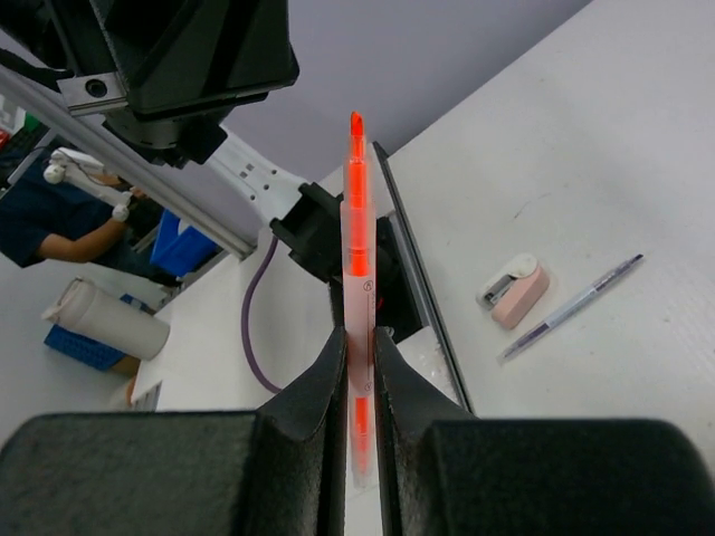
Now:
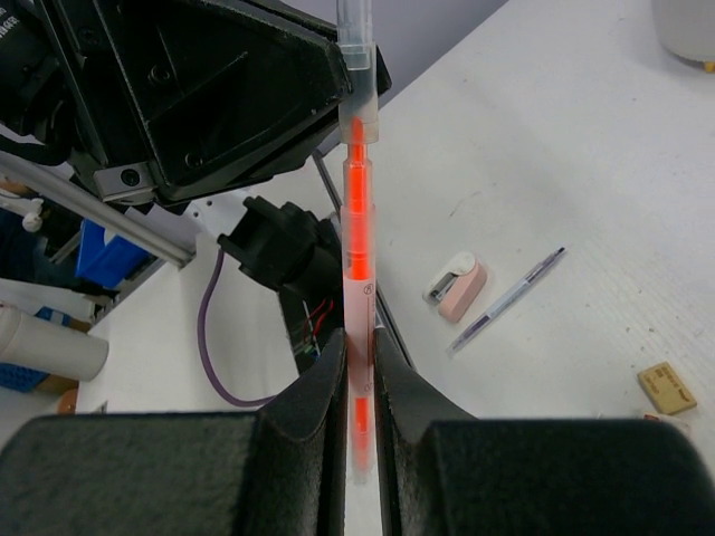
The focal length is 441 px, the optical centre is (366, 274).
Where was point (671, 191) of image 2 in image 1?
out of view
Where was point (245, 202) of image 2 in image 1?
[300, 188]
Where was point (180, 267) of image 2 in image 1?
[241, 259]
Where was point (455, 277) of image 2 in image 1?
[513, 280]
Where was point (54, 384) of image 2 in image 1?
[127, 366]
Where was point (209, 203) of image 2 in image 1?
[266, 187]
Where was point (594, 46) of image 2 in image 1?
[696, 37]
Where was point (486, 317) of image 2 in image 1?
[545, 326]
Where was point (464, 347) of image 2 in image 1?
[517, 356]
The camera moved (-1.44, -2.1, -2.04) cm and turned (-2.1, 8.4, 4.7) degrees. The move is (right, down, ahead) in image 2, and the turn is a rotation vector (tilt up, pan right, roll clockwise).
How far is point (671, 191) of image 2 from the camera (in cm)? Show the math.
Same point in image 1: out of view, so can't triangulate
Estimated depth: about 37.1 cm
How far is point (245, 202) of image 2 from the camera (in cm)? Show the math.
Same point in image 1: (300, 188)
Lens distortion: small
Without the rotation = (300, 188) rotated by (2.1, -8.4, -4.7) degrees = (223, 176)
Parallax in y = 176 - 202 = -26 px
Pixels from centre = 176 - 274 = -98 px
Depth = (focal length * move down - pixels from centre * move ahead) / parallax = (441 * (-2.1) - (-98) * (-2.04)) / (-26) = (-926.1 - 199.92) / (-26) = -1126.02 / (-26) = 43.3 cm
